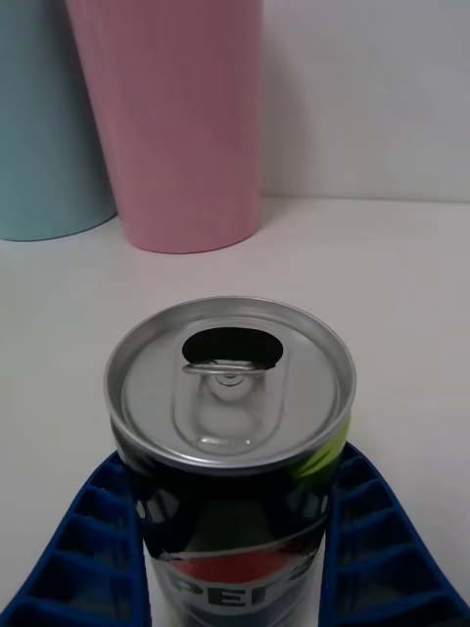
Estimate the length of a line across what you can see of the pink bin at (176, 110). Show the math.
True size: about 14.0 cm
Opposite edges: (98, 126), (258, 126)
Size in pixels = 258 - 98 = 160 px
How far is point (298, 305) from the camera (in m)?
0.285
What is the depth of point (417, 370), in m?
0.223
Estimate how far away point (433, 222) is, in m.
0.398
